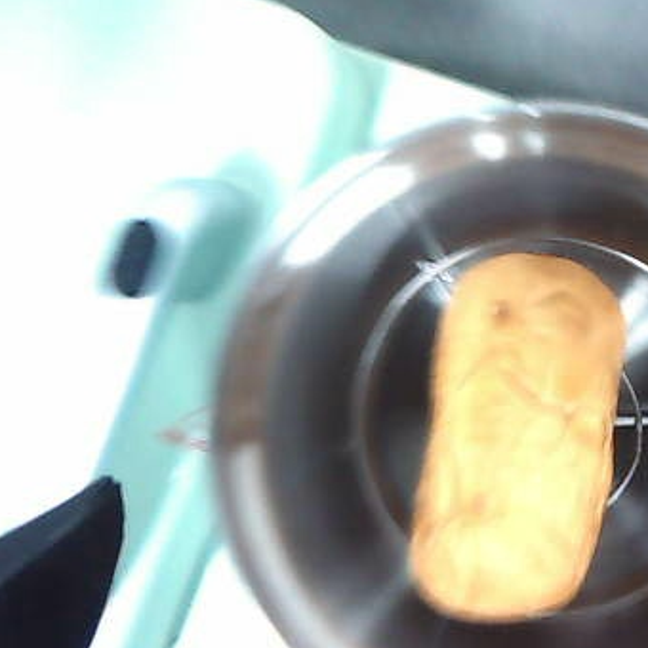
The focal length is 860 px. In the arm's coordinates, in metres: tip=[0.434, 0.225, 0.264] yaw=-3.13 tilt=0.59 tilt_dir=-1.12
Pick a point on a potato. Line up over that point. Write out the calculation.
Potato: at (530, 345)
Spot straight below the gripper: (499, 477)
Offset right in the picture ~ 0.007 m
Offset up in the picture ~ 0.030 m
Picture right, in the arm's axes = (cos(yaw), sin(yaw)) = (cos(-3.13), sin(-3.13)) = (-1.000, -0.012)
Picture up, in the arm's axes = (-sin(yaw), cos(yaw)) = (0.012, -1.000)
Move = offset right * picture right + offset up * picture up = 0.007 * (-1.000, -0.012) + 0.030 * (0.012, -1.000) = (-0.007, -0.030) m
Goal = tip + move = (0.434, 0.225) + (-0.007, -0.030) = (0.427, 0.195) m
Length of the move = sqrt((-0.007)**2 + (-0.030)**2) = 0.031 m
Lined up to begin with (within 0.02 m)? 0.031 >= 0.02, so no
